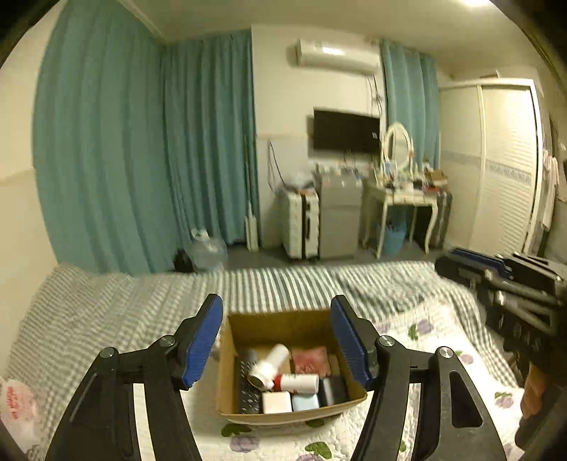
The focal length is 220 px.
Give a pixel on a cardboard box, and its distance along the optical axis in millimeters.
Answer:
[227, 383], 306 millimeters

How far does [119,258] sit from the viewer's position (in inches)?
46.09

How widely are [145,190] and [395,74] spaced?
288.5 centimetres

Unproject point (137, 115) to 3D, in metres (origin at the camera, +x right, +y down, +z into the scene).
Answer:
(-1.107, -1.028, 1.274)

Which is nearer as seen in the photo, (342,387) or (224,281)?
(342,387)

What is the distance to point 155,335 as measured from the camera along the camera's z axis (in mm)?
413

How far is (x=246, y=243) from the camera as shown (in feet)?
8.165

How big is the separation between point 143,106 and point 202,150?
798 mm

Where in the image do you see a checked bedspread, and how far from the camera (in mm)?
[106, 311], 462 mm

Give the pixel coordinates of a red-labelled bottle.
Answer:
(301, 383)

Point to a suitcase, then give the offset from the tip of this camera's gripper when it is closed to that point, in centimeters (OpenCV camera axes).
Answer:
[301,223], offset (22.6, -20.4, 176.2)

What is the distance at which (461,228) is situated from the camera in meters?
1.773

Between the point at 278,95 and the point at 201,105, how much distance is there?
784 millimetres

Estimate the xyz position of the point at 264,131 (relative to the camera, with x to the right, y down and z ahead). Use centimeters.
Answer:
(-10.6, -111.5, 197.2)

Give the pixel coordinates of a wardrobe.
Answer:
(503, 170)

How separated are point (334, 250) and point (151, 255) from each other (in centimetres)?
166.6

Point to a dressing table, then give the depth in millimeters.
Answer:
[400,203], 1825 millimeters

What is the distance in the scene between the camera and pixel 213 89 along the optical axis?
175.6 centimetres

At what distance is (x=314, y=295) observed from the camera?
0.552 m

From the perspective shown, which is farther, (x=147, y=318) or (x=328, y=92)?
(x=328, y=92)

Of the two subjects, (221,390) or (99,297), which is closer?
(221,390)

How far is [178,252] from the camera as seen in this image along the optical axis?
215.8 centimetres

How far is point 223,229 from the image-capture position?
2365 mm
